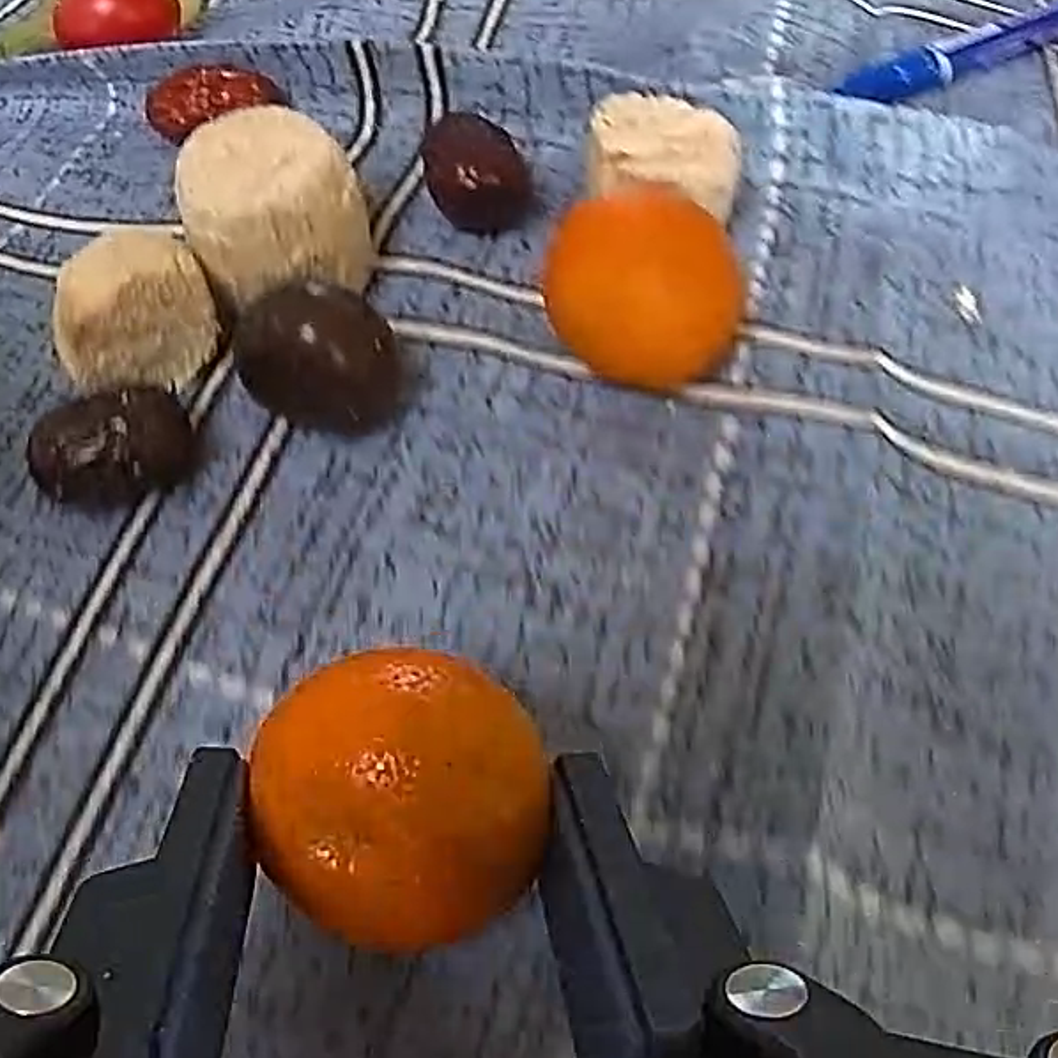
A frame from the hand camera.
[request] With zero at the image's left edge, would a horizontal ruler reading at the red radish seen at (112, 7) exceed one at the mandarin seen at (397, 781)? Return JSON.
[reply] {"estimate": "no"}
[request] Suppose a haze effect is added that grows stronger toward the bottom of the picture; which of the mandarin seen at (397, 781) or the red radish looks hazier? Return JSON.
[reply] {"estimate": "the mandarin"}
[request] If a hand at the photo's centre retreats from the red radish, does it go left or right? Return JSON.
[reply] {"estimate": "right"}
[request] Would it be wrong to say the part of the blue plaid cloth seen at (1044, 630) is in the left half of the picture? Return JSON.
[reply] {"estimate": "yes"}
